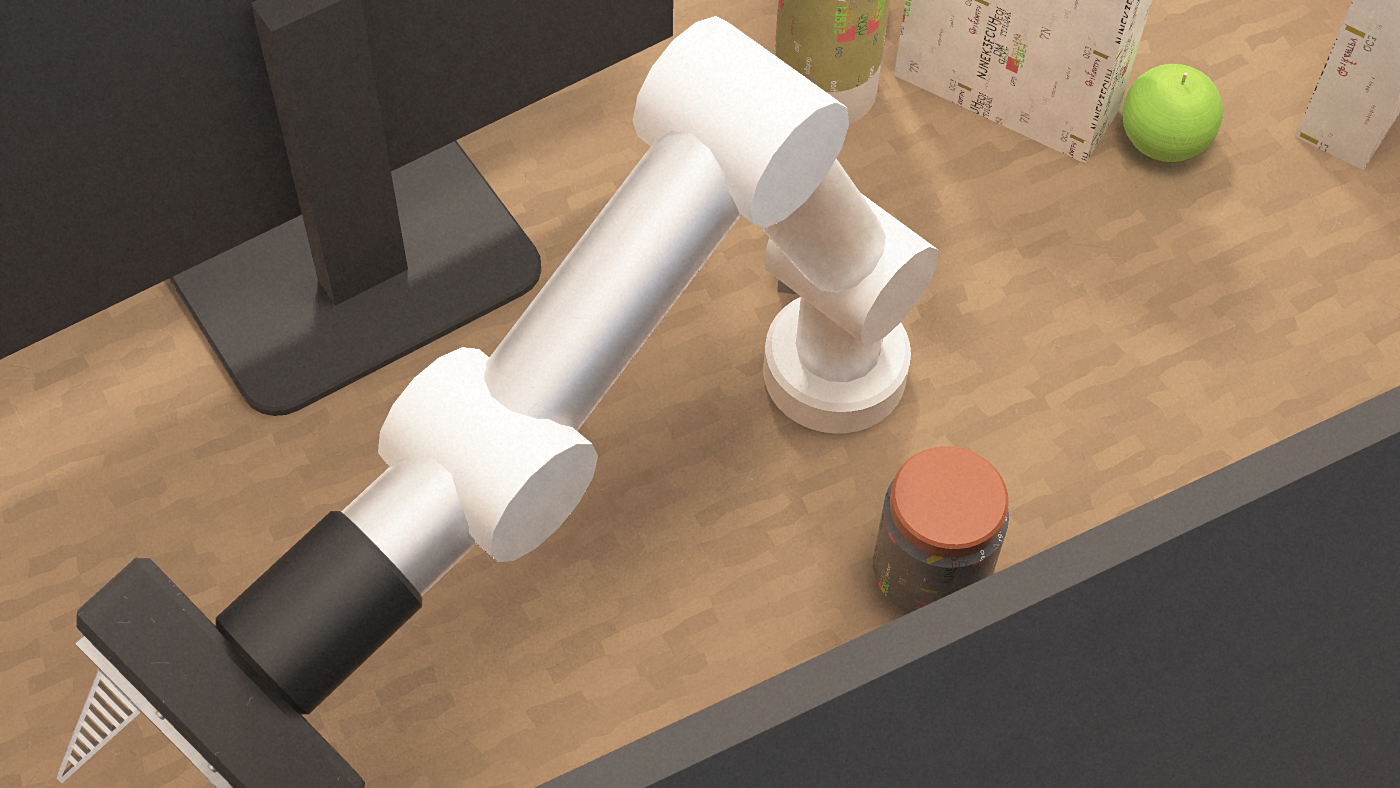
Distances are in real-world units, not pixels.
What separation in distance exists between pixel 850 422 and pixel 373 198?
1.100 feet

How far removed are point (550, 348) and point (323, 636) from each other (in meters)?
0.169

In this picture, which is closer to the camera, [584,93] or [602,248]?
[602,248]

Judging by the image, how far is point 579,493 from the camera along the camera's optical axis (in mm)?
1003

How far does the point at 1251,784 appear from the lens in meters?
1.410

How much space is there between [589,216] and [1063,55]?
1.114ft

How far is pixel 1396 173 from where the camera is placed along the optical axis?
4.765ft

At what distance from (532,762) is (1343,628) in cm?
47.6

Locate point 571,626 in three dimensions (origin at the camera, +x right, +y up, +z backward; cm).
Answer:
(-7.9, -14.2, -125.5)

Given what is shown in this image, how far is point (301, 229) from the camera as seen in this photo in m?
1.395

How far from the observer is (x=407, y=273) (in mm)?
1378

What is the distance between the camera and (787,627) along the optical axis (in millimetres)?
1258

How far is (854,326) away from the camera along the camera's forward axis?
121.6cm

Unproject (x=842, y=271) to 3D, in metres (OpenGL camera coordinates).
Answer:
(0.081, 0.070, -1.172)

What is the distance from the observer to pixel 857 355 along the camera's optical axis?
1287 millimetres

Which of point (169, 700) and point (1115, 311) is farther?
point (1115, 311)

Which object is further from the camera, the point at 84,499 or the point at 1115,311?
the point at 1115,311
